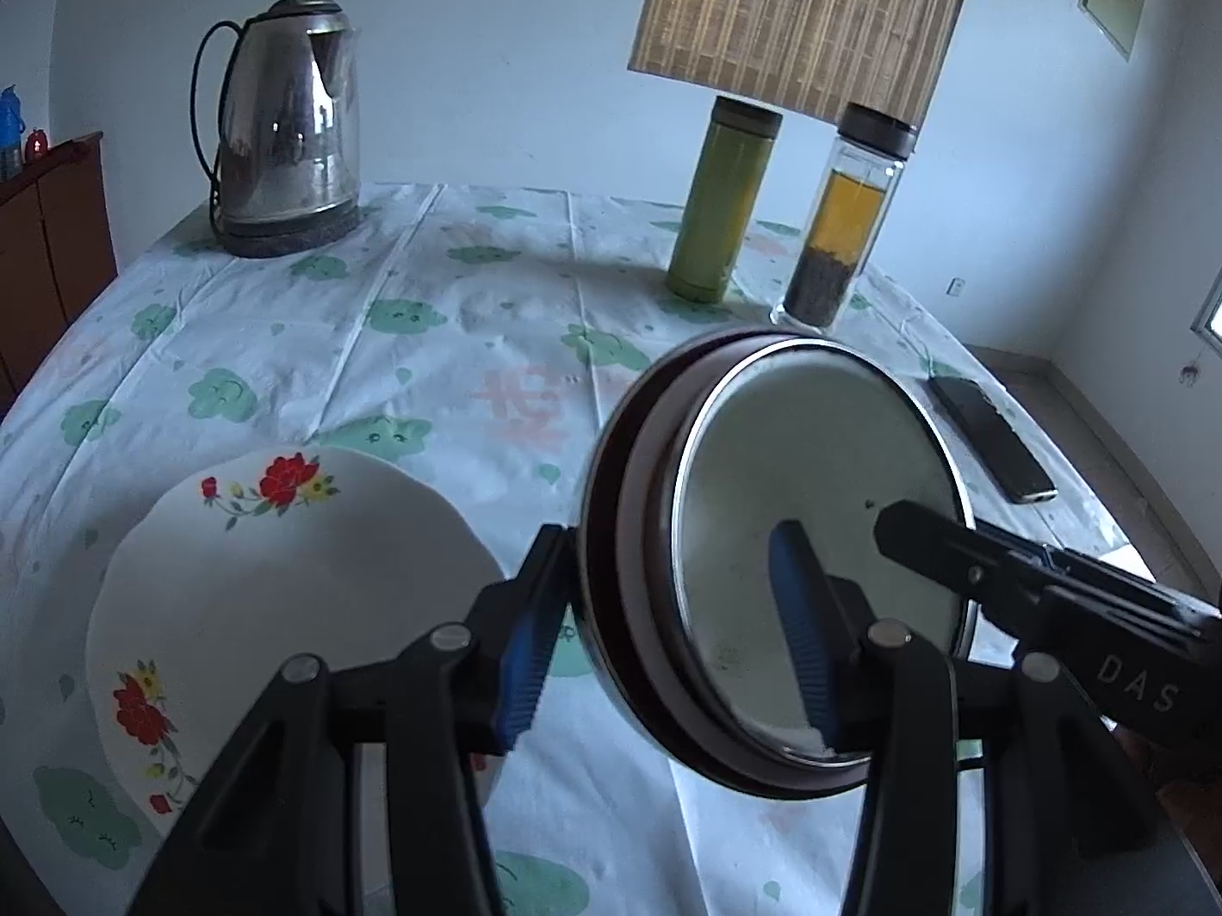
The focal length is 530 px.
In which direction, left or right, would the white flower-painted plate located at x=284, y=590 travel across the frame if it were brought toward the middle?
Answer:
right
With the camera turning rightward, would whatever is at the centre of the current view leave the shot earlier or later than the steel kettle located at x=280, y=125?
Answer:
later
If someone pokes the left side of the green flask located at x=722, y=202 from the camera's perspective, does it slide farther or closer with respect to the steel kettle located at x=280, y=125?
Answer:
farther
